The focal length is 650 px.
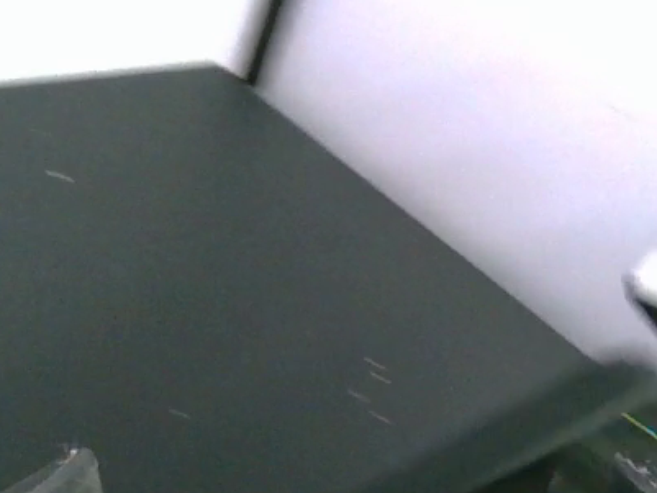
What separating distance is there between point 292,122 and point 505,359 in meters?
0.377

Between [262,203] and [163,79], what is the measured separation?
222mm

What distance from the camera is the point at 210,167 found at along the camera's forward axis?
637 millimetres

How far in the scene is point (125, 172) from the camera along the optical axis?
1.901ft

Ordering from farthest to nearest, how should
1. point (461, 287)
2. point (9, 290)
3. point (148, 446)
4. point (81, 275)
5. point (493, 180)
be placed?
1. point (493, 180)
2. point (461, 287)
3. point (81, 275)
4. point (9, 290)
5. point (148, 446)

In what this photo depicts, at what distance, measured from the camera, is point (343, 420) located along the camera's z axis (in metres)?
0.456

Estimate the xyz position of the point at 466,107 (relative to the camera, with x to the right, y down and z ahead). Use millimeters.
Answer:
(146, -148, 687)

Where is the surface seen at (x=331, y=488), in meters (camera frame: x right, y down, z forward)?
(0.002, 0.157, 0.410)

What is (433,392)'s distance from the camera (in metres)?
0.512

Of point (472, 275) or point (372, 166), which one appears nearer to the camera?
point (472, 275)

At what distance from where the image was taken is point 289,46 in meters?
0.805

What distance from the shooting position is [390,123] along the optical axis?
0.747 meters

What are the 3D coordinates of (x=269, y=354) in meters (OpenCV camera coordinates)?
(-0.044, 0.081, 0.479)

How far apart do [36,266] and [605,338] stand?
0.543 metres

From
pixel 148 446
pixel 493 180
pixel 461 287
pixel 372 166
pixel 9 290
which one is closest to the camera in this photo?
pixel 148 446

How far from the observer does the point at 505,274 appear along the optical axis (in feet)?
2.329

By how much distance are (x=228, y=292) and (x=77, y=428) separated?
16.7cm

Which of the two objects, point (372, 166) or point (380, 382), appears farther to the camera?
point (372, 166)

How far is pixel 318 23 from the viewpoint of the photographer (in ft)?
2.530

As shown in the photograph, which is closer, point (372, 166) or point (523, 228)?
point (523, 228)

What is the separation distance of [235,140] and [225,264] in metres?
0.200

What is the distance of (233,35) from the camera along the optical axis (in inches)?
32.10

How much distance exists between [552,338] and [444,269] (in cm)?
12.7
